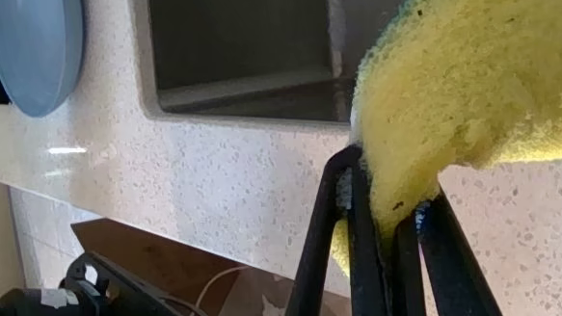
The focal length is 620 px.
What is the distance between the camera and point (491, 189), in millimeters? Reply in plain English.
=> The camera is separated from point (491, 189) by 283 mm.
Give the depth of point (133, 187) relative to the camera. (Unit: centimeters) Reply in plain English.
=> Looking through the camera, point (133, 187) is about 54.8 cm away.
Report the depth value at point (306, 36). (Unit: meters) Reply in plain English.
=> Point (306, 36) sits 0.629 m from the camera.
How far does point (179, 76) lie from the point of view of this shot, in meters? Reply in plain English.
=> The camera sees point (179, 76) at a depth of 0.543 m.
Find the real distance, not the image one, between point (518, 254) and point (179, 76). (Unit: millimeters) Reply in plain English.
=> The actual distance between point (518, 254) and point (179, 76) is close to 348 mm.
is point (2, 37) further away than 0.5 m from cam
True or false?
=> True
